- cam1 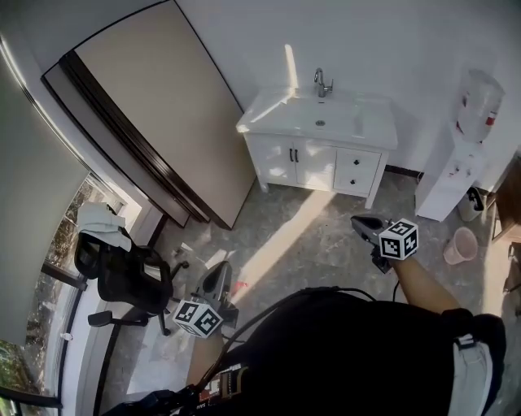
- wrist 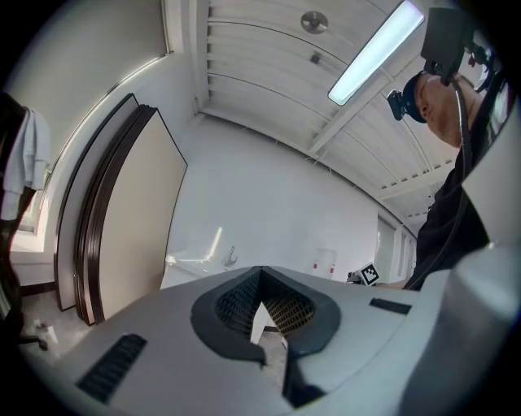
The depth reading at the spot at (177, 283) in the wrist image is eighty-one centimetres.
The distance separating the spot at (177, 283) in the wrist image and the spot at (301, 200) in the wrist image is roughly one hundred eighty centimetres.
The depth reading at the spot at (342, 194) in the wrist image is two hundred five centimetres.
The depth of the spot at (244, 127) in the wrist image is one hundred eighty-four centimetres.
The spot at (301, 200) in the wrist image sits one hundred seventy-nine centimetres from the camera.
